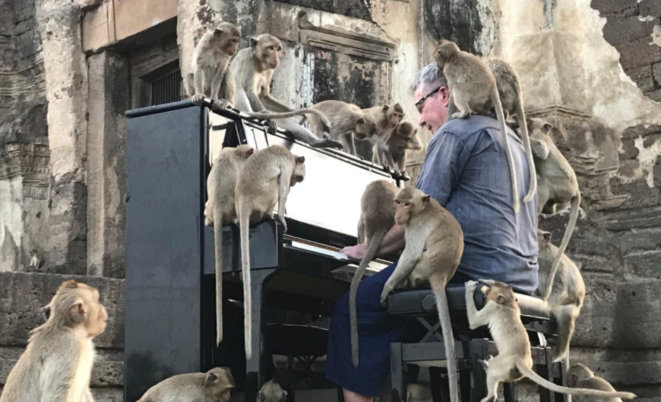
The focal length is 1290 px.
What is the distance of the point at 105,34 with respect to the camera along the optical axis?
12.0 meters

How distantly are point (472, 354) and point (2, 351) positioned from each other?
4001 millimetres

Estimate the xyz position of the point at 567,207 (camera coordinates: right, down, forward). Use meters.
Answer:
(1.94, 0.06, 10.56)

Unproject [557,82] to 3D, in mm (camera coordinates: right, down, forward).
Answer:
(2006, -1048, 11456)

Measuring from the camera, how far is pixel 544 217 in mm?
10735

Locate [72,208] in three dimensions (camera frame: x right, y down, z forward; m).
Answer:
(-2.44, 0.07, 12.15)

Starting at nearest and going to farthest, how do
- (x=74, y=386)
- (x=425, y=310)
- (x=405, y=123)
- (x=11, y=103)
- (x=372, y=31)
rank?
1. (x=74, y=386)
2. (x=425, y=310)
3. (x=405, y=123)
4. (x=372, y=31)
5. (x=11, y=103)

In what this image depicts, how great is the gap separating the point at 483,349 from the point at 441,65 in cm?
153

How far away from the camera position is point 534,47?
1159 centimetres

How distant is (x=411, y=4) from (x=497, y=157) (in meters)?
5.77

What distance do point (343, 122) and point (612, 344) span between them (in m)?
3.19

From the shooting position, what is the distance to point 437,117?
6274mm

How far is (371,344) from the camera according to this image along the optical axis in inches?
221

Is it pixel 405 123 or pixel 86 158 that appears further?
pixel 86 158

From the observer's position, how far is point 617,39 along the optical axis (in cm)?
1151

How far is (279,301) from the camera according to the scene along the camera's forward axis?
6652mm

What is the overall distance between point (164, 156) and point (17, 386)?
6.98 ft

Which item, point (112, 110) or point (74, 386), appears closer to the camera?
point (74, 386)

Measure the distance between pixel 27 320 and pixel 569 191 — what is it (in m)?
3.78

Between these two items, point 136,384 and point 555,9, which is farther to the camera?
point 555,9

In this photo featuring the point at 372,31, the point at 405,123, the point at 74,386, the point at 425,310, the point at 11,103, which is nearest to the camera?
the point at 74,386

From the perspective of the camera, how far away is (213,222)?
578cm

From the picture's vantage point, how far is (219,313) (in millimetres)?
5554
